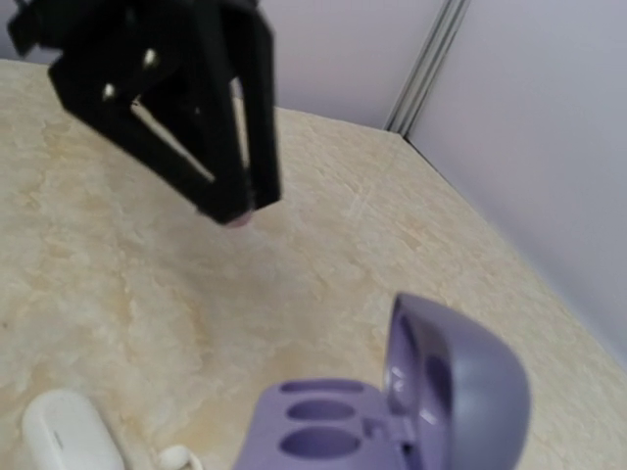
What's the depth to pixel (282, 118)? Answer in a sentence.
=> Pixel (282, 118) has a depth from the camera of 743 millimetres.
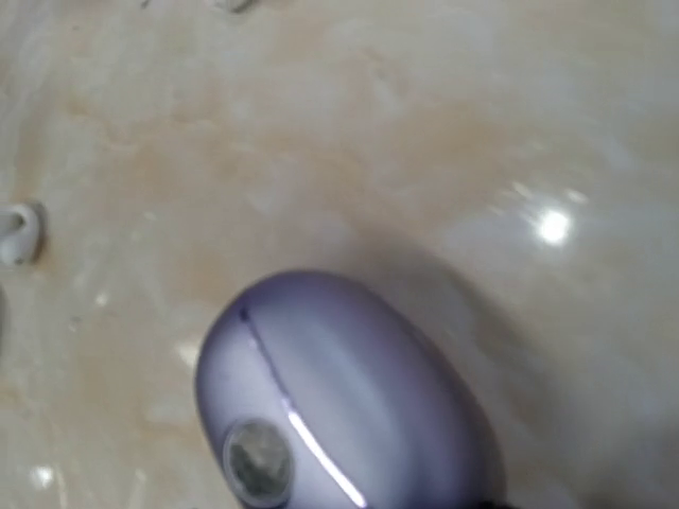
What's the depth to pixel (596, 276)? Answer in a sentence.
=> Pixel (596, 276) has a depth from the camera of 96 millimetres.
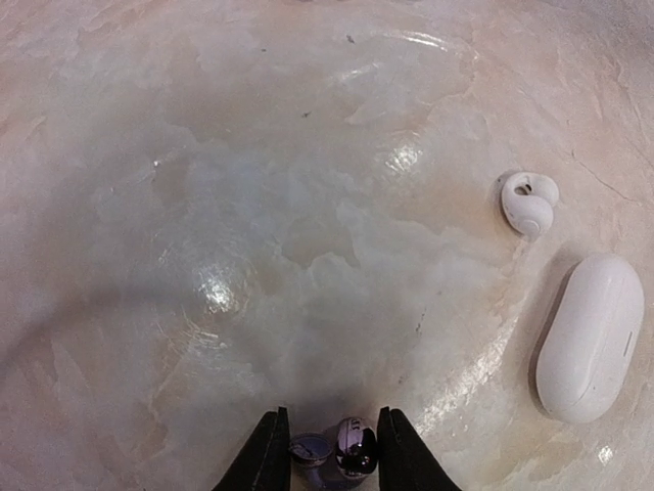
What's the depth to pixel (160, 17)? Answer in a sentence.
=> Pixel (160, 17) has a depth from the camera of 129 millimetres.
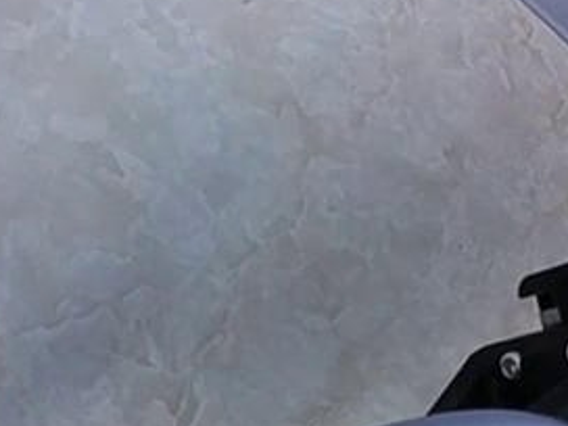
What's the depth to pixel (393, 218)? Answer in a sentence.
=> Pixel (393, 218) has a depth from the camera of 351 millimetres.
